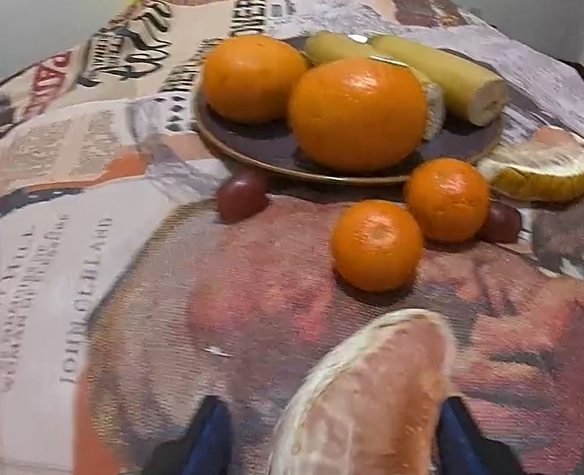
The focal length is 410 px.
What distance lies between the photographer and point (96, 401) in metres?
0.118

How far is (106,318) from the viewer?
0.142 meters

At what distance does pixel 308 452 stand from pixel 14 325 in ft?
0.430

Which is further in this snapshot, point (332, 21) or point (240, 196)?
point (332, 21)

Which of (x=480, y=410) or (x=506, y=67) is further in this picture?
(x=506, y=67)

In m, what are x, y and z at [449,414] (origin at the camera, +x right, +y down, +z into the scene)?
(0.041, 0.046, 0.093)

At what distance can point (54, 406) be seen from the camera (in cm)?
11.6

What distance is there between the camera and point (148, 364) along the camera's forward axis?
5.05 inches

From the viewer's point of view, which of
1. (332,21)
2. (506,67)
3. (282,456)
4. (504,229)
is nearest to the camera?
(282,456)

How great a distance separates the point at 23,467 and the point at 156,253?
102 mm

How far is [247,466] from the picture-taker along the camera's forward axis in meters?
0.103

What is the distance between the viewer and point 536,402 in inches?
4.29

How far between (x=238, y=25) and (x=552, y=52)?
2120 mm

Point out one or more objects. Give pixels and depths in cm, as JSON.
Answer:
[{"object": "peeled pomelo segment", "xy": [366, 470], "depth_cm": 8.5}]

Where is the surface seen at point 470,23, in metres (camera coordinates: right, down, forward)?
(0.223, -0.294, 0.447)

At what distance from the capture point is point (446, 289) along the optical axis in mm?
146

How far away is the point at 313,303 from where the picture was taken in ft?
0.477

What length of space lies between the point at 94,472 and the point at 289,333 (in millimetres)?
82
